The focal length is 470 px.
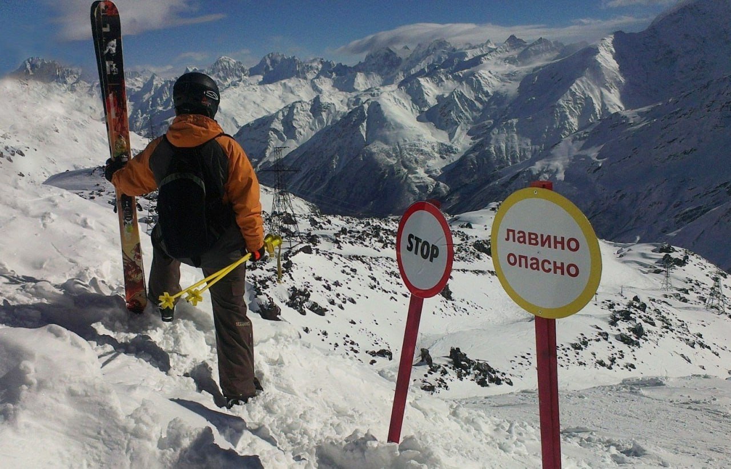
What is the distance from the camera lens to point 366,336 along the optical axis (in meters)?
23.0

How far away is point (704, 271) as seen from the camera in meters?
72.6

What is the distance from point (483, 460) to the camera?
4.09 meters

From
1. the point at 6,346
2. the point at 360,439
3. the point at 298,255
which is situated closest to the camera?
the point at 6,346

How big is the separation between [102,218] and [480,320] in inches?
1126

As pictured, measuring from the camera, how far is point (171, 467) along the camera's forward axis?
2574 millimetres

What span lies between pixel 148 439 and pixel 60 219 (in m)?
4.77

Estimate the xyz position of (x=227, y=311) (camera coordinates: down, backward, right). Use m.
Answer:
(0.64, -3.92, -1.14)

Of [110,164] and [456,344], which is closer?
[110,164]

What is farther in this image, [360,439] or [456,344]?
[456,344]

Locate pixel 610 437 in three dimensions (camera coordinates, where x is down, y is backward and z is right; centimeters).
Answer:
(230, -538, 278)

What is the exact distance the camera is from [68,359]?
283cm

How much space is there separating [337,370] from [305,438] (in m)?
1.76

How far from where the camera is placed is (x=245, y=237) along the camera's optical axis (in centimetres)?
384

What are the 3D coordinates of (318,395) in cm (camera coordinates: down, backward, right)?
(154, -455, -45)

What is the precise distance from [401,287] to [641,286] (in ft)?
150

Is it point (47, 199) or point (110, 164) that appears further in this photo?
point (47, 199)

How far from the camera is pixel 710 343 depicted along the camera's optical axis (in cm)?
3953

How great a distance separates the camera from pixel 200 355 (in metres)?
4.52

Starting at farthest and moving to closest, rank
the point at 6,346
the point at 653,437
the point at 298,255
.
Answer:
the point at 298,255
the point at 653,437
the point at 6,346

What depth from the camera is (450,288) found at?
3609cm

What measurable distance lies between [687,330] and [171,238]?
4830 cm

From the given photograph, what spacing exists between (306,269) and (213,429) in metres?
25.6
